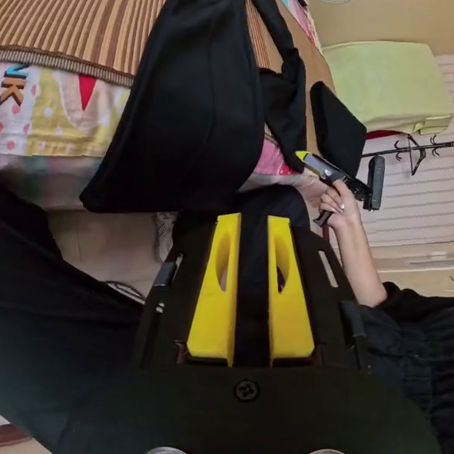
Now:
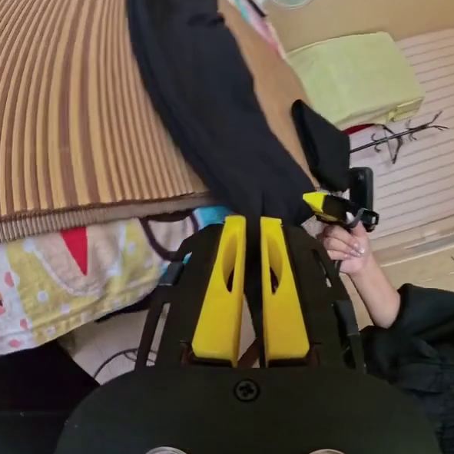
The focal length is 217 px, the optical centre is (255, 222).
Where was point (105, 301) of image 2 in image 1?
[89, 144]
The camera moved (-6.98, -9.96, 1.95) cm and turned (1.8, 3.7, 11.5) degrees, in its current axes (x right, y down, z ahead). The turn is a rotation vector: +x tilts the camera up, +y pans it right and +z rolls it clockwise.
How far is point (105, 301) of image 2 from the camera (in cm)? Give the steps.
In image 1: (89, 144)
Lens distortion: too large to triangulate
Depth ≈ 14.1 cm
